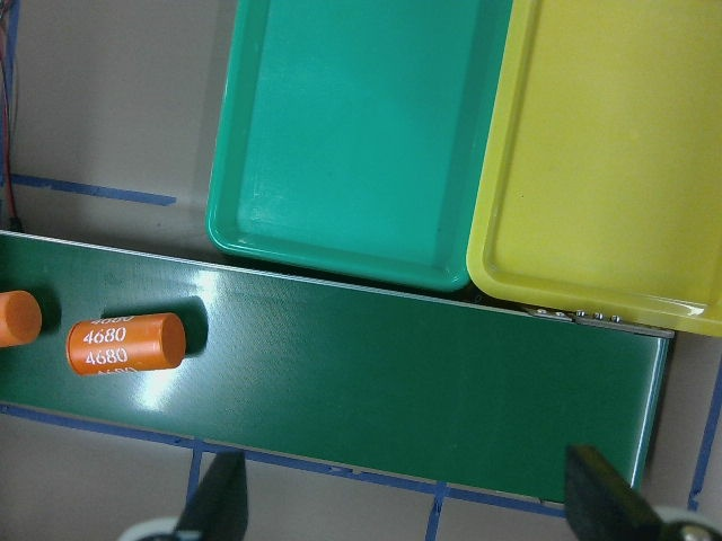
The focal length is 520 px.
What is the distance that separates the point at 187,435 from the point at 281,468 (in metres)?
0.113

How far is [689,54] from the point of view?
463mm

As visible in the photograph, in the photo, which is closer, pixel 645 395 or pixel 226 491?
pixel 226 491

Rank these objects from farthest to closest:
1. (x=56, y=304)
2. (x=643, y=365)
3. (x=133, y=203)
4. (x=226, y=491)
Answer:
(x=133, y=203)
(x=56, y=304)
(x=643, y=365)
(x=226, y=491)

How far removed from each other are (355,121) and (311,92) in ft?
0.161

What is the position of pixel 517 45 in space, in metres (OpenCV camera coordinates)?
(0.132, -0.193, 0.448)

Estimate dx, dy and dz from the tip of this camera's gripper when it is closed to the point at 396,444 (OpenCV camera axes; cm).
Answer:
(1.6, 8.8, 27.9)

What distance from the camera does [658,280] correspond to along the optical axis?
481 mm

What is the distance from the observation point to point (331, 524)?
1.719ft

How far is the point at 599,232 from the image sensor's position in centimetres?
48.1

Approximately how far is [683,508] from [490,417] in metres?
0.239

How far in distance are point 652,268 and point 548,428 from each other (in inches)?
7.13

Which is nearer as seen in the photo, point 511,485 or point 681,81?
point 511,485

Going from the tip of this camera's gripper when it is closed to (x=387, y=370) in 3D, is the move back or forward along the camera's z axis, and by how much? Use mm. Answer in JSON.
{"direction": "forward", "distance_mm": 275}

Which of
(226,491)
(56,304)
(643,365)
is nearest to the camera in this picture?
(226,491)

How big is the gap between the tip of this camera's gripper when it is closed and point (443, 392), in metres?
0.282

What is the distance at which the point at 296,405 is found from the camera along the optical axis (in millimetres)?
443

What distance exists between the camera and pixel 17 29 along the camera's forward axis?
1.681ft

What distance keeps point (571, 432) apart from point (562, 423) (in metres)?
0.010

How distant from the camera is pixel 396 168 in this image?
492 mm

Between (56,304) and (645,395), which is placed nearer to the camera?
(645,395)

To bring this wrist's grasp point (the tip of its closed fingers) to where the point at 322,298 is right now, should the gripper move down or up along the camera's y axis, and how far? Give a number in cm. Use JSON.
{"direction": "up", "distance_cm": 3.5}

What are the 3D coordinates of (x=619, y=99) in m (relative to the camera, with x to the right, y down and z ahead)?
(0.231, -0.154, 0.471)

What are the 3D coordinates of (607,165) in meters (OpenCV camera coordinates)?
(0.222, -0.096, 0.476)

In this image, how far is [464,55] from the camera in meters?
0.479

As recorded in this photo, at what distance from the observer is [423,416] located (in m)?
0.436

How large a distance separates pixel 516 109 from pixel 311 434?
1.106ft
